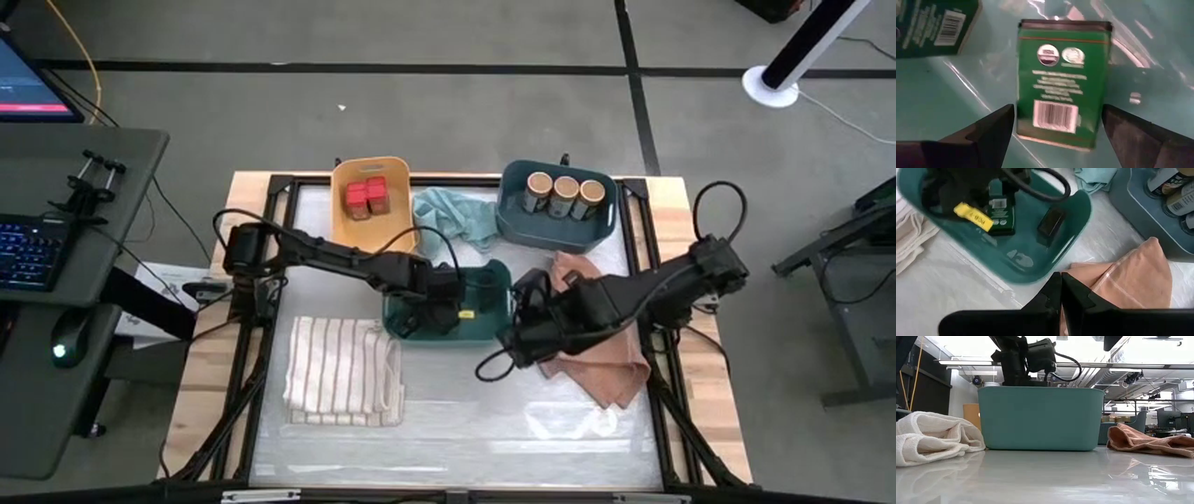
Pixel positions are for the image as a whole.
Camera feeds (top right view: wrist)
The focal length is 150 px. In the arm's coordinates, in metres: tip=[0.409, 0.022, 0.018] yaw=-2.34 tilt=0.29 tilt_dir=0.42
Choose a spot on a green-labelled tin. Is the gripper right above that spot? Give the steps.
Green-labelled tin: at (1062, 84)
Going straight down, the gripper lands at: (1059, 111)
Gap right in the image ≈ 0.004 m
Gap up in the image ≈ 0.023 m
Image right, in the arm's axes = (cos(yaw), sin(yaw)) = (cos(-2.34), sin(-2.34)) = (-0.696, -0.718)
Image up, in the arm's axes = (-sin(yaw), cos(yaw)) = (0.718, -0.696)
Move = gap right × image right + gap up × image up = 0.004 × (-0.696, -0.718) + 0.023 × (0.718, -0.696) = (0.014, -0.019) m
Target = tip + move = (0.409, 0.022) + (0.014, -0.019) = (0.423, 0.003) m
Distance to move = √(0.014² + (-0.019)²) = 0.024 m
Lined up (within 0.02 m)? 0.024 ≥ 0.02, so no
